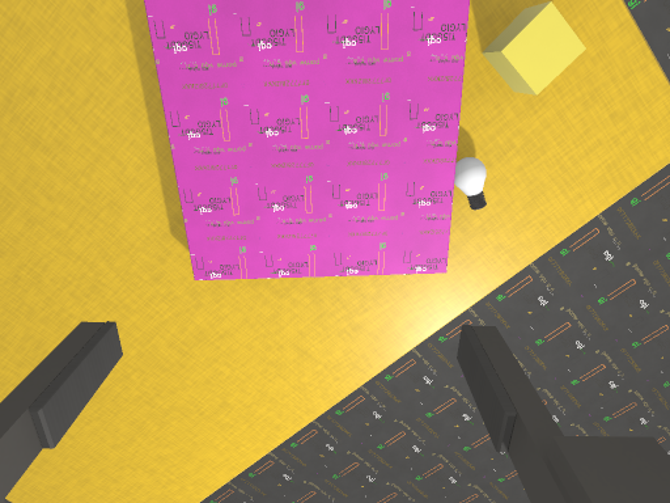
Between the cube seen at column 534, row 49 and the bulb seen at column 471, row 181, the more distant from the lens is the bulb.
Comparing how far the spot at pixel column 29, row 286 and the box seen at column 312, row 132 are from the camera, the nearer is the box seen at column 312, row 132.
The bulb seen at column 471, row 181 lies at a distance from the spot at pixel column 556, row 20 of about 4.1 inches.
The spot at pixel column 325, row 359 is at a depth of 15.0 inches.
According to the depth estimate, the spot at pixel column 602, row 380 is 53.8 inches from the camera.
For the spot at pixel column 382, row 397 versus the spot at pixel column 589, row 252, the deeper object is the spot at pixel column 382, row 397.
